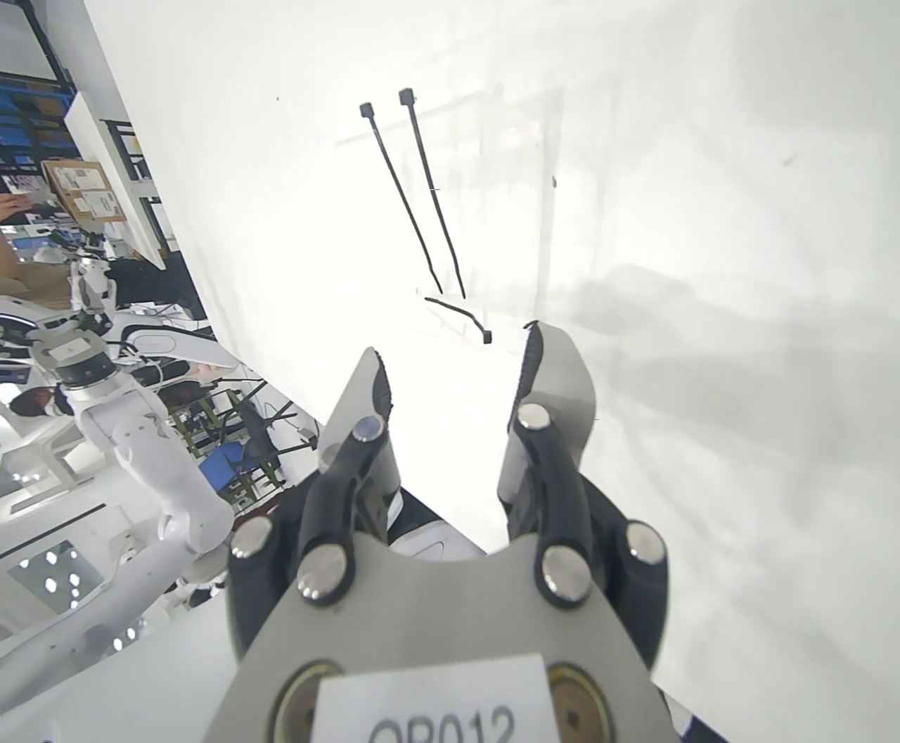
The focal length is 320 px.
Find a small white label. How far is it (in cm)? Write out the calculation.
Location: (482, 700)
Opposite edges: (318, 698), (550, 698)
Span in the image = 550 - 318 = 232 px
Physical span ~ 3.2 cm
Distance = focal length * physical span / span in the image = 320 * 3.2 / 232 = 4.4 cm
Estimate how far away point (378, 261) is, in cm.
23.4
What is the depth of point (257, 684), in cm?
4.7
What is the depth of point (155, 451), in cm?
58.2
